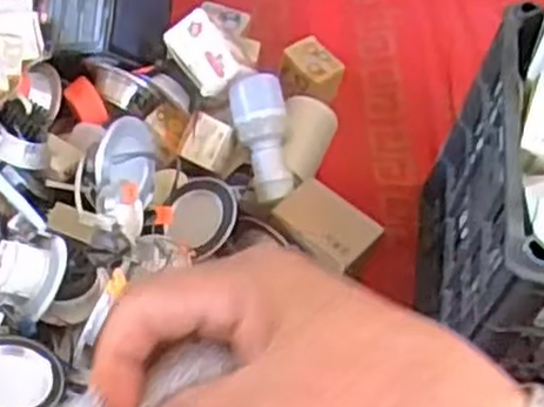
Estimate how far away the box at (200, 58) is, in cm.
95.0
